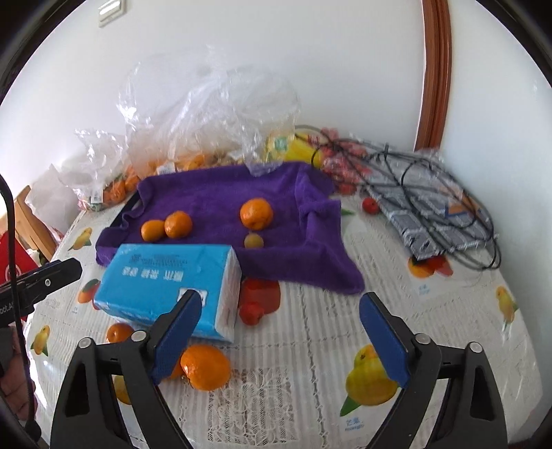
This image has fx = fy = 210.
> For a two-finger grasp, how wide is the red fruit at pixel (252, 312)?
About 0.9 inches
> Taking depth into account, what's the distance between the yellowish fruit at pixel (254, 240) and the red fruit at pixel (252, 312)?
About 3.5 inches
